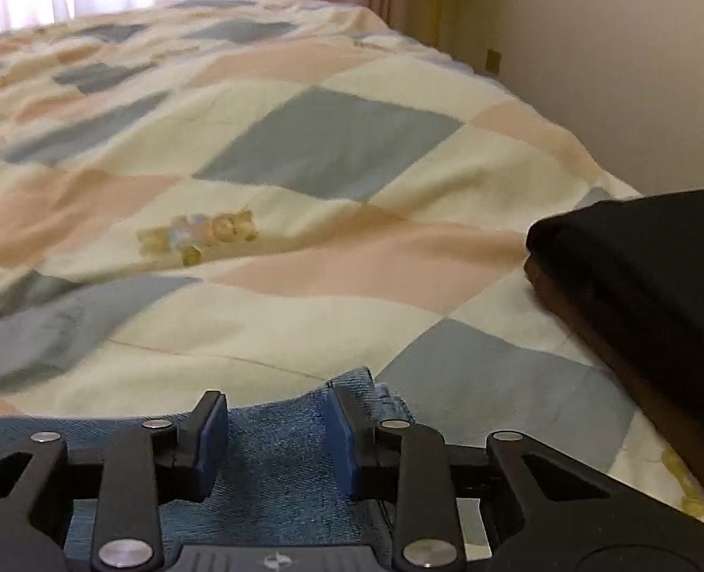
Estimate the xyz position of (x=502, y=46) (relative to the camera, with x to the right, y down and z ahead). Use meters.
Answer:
(0.578, -0.865, 1.679)

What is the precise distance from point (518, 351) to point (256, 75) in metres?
0.340

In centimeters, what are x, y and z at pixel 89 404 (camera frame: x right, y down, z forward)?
(-12.5, 5.8, 21.9)

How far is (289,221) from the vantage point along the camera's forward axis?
354 mm

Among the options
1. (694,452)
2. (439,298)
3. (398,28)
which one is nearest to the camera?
(694,452)

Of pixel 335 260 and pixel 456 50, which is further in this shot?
pixel 456 50

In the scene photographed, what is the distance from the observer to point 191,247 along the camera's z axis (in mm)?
329

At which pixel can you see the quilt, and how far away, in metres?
(284, 165), 0.384 metres

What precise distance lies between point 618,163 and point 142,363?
149.3 centimetres

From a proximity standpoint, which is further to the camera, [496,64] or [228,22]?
[496,64]

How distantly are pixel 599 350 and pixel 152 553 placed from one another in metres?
0.277

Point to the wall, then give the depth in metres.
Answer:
[628,27], 1.158 metres

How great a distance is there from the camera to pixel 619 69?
4.070 feet

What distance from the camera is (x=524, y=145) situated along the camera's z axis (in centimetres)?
42.6

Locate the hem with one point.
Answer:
[357, 381]

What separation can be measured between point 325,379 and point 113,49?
757 mm

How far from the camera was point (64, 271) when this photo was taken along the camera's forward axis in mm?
306

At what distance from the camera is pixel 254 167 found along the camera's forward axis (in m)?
0.382

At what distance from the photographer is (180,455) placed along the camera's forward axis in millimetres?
86

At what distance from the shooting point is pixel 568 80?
1445 mm
